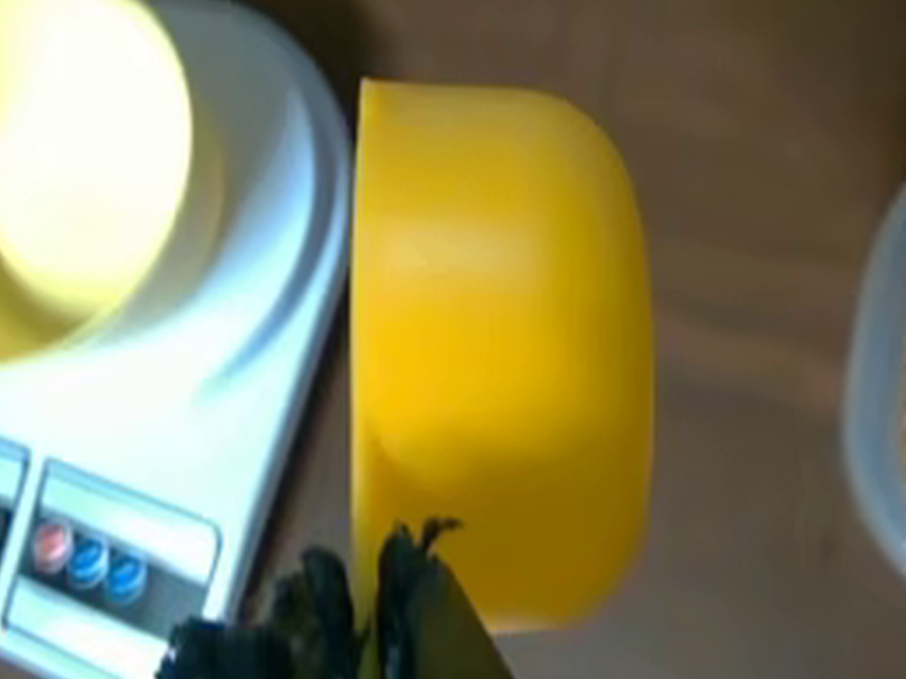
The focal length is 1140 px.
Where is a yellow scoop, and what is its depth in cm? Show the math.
Pixel: (501, 299)
Edges: (355, 355), (652, 355)
Size in pixels = 652 − 355 = 297 px
True size ≈ 3.1 cm
Distance = focal length × true size / size in pixels = 1140 × 3.1 / 297 = 11.9 cm
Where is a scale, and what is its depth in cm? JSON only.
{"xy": [57, 484], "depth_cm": 36.3}
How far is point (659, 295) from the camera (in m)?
0.338
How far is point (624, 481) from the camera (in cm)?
11.4
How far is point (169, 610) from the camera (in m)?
0.341
